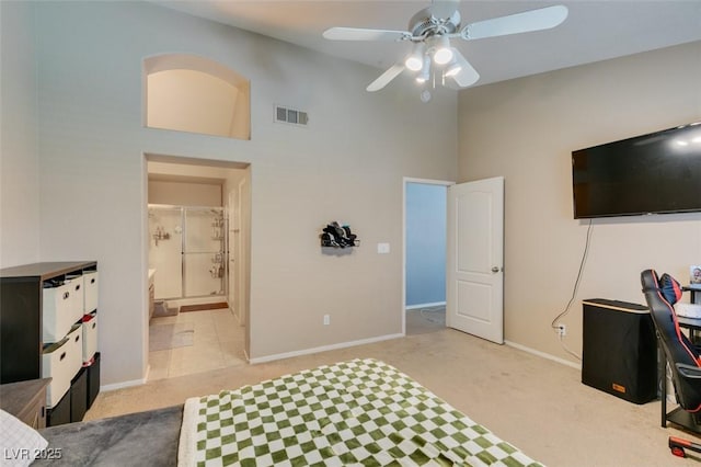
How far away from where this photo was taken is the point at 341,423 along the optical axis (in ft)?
4.00

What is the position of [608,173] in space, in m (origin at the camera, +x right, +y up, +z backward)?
(2.39, 0.55, -2.78)

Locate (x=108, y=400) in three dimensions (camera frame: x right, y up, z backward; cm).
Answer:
(-195, -135, -243)

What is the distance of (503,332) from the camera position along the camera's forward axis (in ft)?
12.4

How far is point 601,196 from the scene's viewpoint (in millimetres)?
2826

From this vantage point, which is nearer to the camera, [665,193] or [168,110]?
[665,193]

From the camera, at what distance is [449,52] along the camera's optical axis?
1.83 metres

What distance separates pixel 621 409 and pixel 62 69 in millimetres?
5255

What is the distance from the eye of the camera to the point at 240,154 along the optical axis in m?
3.06

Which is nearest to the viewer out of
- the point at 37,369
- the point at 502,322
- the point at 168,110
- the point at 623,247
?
the point at 37,369

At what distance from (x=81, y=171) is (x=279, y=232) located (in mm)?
1746

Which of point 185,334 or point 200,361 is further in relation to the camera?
point 185,334

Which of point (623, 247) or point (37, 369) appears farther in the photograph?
point (623, 247)

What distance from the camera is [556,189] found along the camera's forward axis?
10.8 ft

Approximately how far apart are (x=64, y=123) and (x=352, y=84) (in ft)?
9.22

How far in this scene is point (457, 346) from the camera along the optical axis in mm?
3648

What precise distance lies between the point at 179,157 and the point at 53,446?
7.76 ft

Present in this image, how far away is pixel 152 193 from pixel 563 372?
7.07 meters

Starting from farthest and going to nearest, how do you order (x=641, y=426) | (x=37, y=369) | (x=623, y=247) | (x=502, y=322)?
(x=502, y=322), (x=623, y=247), (x=641, y=426), (x=37, y=369)

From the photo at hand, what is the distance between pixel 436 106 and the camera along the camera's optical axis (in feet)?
14.0

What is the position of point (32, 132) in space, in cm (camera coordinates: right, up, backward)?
(-248, 79, -234)

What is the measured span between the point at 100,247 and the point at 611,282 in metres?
4.67

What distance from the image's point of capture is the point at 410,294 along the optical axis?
5664 mm
